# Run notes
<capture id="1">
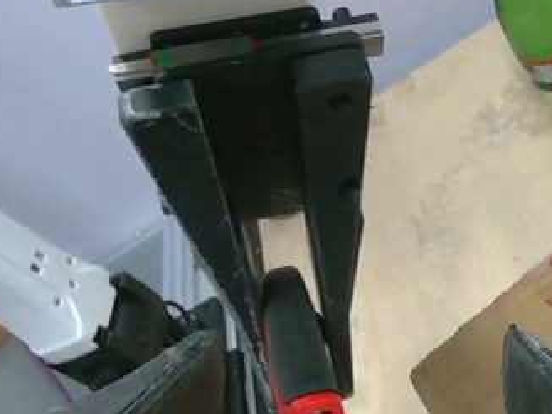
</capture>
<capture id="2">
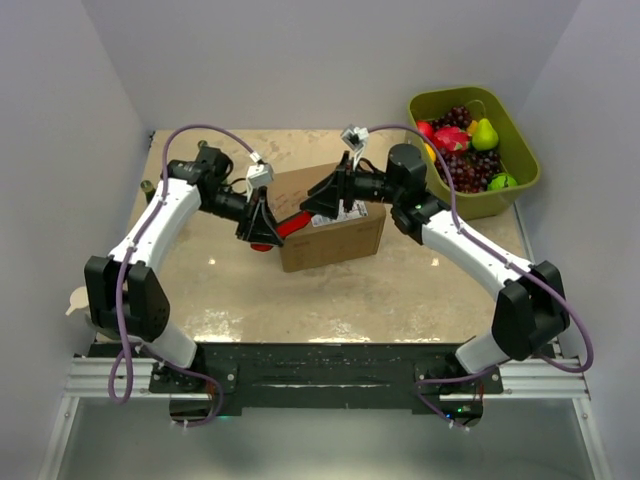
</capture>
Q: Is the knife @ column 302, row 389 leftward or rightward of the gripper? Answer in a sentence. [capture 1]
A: To center on the knife @ column 302, row 389, the arm must translate left.
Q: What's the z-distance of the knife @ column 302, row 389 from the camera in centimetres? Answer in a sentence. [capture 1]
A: Looking through the camera, the knife @ column 302, row 389 is about 16.4 centimeters away.
